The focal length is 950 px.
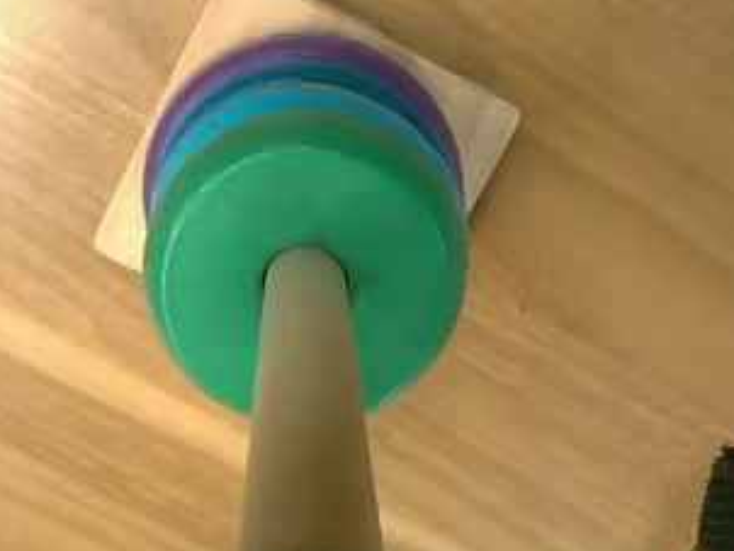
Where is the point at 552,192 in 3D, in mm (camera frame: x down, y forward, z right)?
(-23, 266, 51)

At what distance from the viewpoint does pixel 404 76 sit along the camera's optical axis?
21.8 cm

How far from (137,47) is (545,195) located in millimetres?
119

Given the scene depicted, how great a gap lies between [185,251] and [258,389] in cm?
4.5

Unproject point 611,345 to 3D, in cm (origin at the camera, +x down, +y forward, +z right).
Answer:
(1.9, 28.3, 7.0)

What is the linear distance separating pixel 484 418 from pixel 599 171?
0.263 ft

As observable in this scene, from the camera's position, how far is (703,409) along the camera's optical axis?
292 millimetres

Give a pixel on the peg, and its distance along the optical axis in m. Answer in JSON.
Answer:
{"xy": [314, 467], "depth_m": 0.100}

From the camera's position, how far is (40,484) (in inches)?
11.32

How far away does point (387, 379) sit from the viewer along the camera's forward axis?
176mm

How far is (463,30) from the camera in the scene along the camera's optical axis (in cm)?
24.9

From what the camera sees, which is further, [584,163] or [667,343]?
[667,343]

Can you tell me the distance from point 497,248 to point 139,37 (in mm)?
115

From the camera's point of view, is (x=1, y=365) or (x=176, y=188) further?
(x=1, y=365)

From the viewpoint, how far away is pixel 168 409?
0.924 feet

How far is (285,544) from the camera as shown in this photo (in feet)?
0.288

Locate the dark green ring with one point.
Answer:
[309, 217]

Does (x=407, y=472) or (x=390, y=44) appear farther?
(x=407, y=472)

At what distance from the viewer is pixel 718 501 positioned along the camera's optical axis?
98mm
